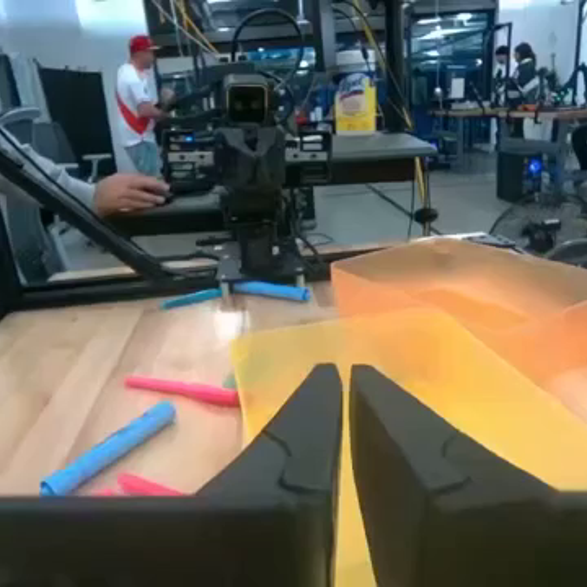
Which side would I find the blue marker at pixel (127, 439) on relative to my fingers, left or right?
Left, judging by the image.

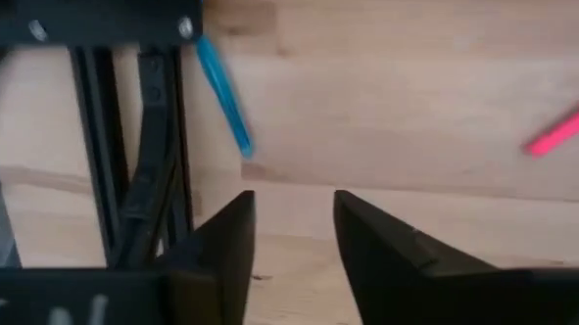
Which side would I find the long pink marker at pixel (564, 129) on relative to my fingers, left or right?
Right, judging by the image.

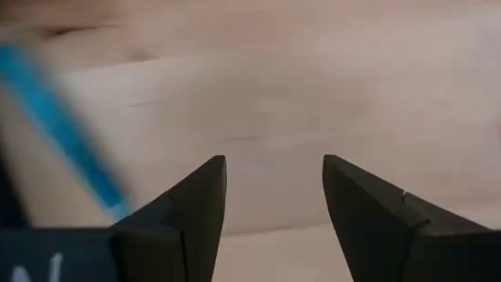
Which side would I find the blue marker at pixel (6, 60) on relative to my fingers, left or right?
Left, judging by the image.

